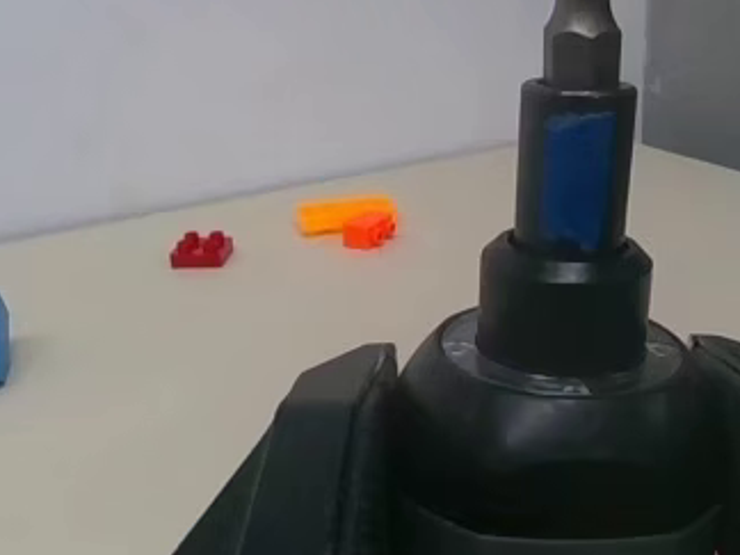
<question>Is it pixel x=540, y=462 or pixel x=90, y=206 that's closer to the camera?</question>
<answer>pixel x=540, y=462</answer>
<question>Is it pixel x=195, y=291 or the electric screwdriver located at x=553, y=512 that's closer to the camera?</question>
<answer>electric screwdriver located at x=553, y=512</answer>
<question>Is it pixel x=234, y=483 or pixel x=323, y=188 that's closer to the camera?</question>
<answer>pixel x=234, y=483</answer>
<question>What depth does the camera see pixel x=686, y=540 at? I need it in mm. Just the number.</question>
<answer>79</answer>
<question>Is pixel x=585, y=403 out past 40 mm from the camera? True or false?</question>
<answer>true</answer>
